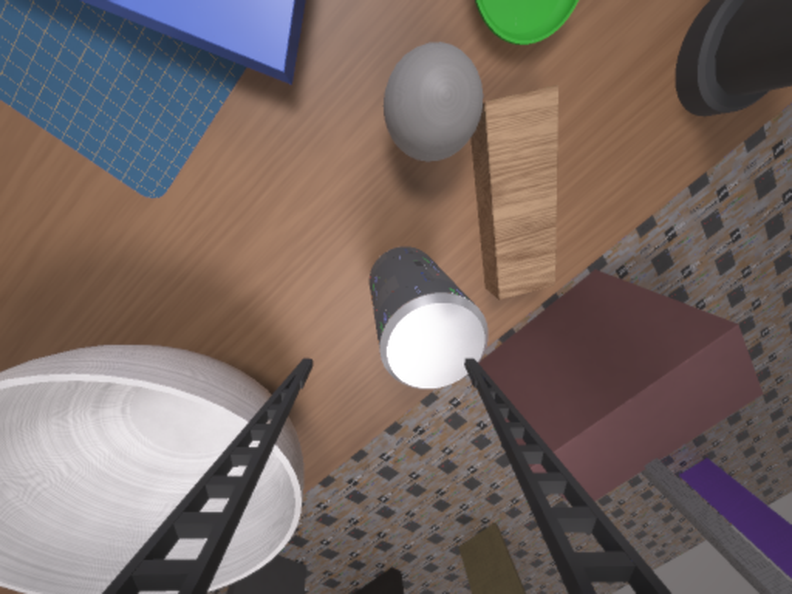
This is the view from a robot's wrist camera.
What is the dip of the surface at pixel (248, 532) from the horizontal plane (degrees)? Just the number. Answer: 73
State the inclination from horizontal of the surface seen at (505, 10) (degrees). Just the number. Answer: 0
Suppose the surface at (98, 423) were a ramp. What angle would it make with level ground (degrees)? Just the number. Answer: 29
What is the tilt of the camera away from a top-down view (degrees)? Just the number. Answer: 24
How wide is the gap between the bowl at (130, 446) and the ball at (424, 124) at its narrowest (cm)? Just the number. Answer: 20.8
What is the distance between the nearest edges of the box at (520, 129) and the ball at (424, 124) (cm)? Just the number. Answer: 0.5
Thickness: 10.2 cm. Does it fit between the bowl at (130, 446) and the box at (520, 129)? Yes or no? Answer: Yes
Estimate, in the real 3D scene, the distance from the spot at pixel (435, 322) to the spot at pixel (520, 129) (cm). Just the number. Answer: 16.2
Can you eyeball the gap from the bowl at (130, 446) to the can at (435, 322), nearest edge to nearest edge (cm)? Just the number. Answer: 10.5
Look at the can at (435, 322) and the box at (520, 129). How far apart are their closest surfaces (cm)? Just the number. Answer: 4.7
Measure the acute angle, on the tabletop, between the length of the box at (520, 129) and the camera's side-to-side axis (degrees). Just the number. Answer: 78
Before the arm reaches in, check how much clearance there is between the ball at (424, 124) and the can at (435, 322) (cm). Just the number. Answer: 7.0
